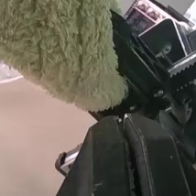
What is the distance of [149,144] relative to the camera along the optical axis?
0.07m

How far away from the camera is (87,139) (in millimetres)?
81

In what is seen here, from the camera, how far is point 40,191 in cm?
30.9

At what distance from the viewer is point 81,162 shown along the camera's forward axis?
0.237ft

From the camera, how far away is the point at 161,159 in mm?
69

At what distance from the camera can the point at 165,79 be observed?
0.18 m

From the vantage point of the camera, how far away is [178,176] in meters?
0.07

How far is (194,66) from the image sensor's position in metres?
0.18
